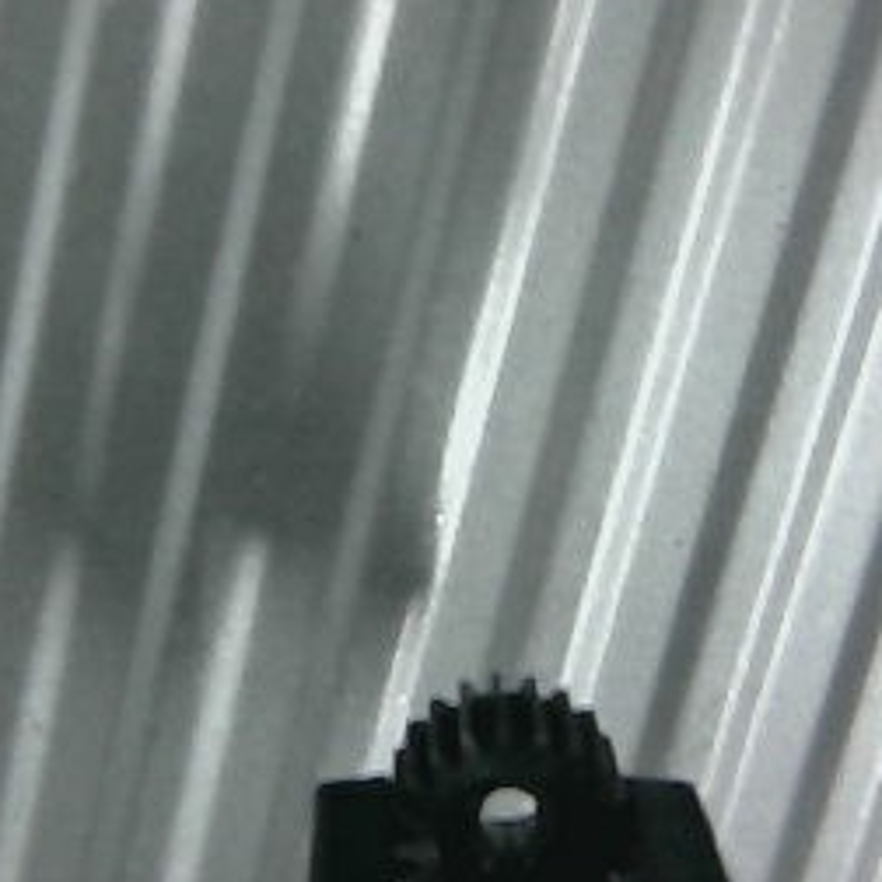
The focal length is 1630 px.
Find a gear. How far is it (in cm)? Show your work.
Pixel: (505, 778)
Endpoints: (403, 816), (623, 800)
Size in pixels = sqrt((623 - 403)^2 + (816 - 800)^2) = 221 px
Actual size ≈ 1.9 cm
Depth = focal length * actual size / size in pixels = 1630 * 1.9 / 221 = 14.0 cm
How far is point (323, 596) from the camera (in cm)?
18.4
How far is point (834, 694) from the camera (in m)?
0.19
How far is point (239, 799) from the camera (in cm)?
18.9
